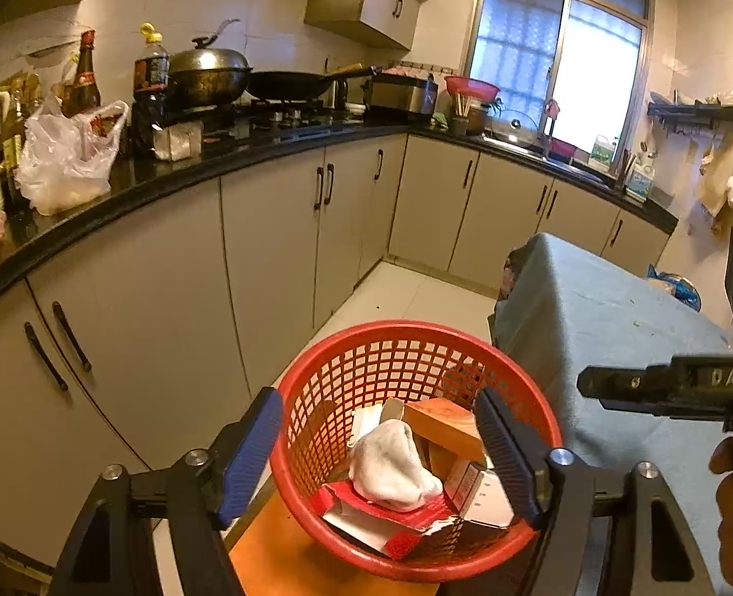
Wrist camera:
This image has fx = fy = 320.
### Which is nearer in depth, the point at [415, 229] or the point at [312, 82]?
the point at [312, 82]

### Estimate the distance from the camera to the point at [286, 542].
about 0.8 ft

### What's the range from the camera to the point at [414, 276]?
about 5.8 ft

### What's the length of the vector from the point at [581, 149] to the point at [414, 276]?
about 4.6 ft

### Distance between the point at [572, 88] and the point at [312, 82] please
about 5.5 ft

### Give me the depth of the point at [572, 88].
about 4.6 ft

### Between the point at [286, 542] and the point at [464, 39], what's the distance?
about 7.6 ft

